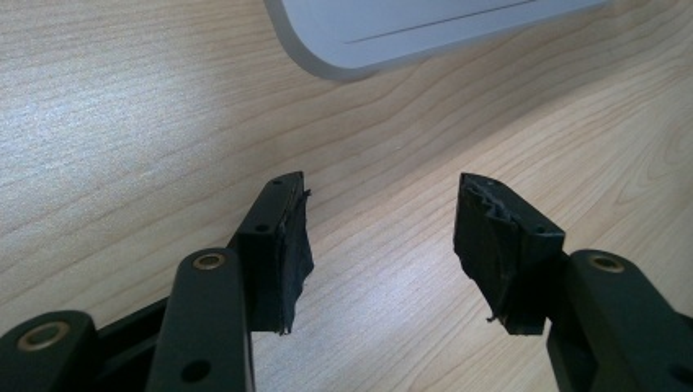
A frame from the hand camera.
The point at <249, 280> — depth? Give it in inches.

Around 3.0in.

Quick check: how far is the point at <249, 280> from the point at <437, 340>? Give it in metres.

0.110m

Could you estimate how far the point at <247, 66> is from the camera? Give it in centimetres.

The point at <247, 66> sits about 12.2cm away.

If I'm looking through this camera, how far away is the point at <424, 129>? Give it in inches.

The camera is 6.2in from the point at <424, 129>.

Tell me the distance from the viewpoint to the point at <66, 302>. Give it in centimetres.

I'd say 9.7cm.

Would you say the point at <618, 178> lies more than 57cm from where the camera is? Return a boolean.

false

